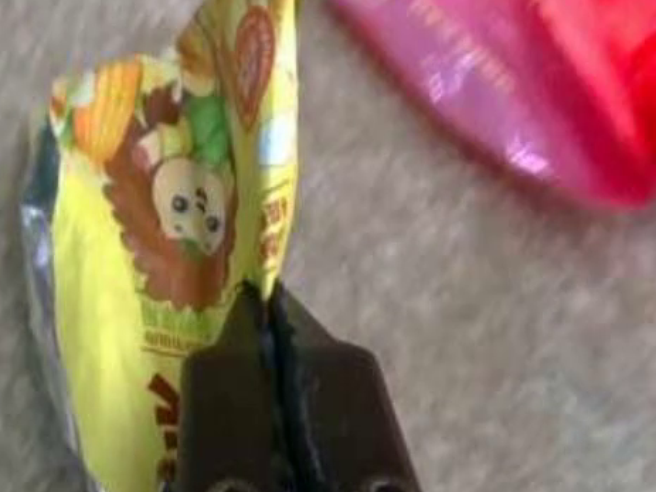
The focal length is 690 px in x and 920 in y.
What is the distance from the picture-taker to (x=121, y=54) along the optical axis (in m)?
0.185

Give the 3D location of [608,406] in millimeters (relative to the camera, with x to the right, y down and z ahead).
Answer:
(67, 29, 177)

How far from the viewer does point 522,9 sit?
19.5 centimetres

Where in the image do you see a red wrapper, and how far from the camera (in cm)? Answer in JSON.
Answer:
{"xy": [543, 36], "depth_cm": 19.2}

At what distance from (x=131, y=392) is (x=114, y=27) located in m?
0.090

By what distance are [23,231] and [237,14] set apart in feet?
0.191

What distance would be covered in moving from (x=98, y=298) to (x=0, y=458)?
0.032 meters

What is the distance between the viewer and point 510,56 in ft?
0.636

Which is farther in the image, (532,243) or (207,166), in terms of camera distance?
(532,243)

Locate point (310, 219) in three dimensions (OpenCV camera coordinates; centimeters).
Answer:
(-0.5, -0.5, 17.7)

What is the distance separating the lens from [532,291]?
0.613 ft

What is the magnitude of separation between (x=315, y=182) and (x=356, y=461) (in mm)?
89

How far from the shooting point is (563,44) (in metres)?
0.189

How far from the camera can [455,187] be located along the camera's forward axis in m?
0.197

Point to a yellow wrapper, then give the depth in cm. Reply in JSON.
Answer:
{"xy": [159, 209], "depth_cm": 14.8}

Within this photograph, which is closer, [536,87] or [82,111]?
[82,111]

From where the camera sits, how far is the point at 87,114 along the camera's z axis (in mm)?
151

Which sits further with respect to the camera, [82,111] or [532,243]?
[532,243]

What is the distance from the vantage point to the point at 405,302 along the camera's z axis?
174 mm
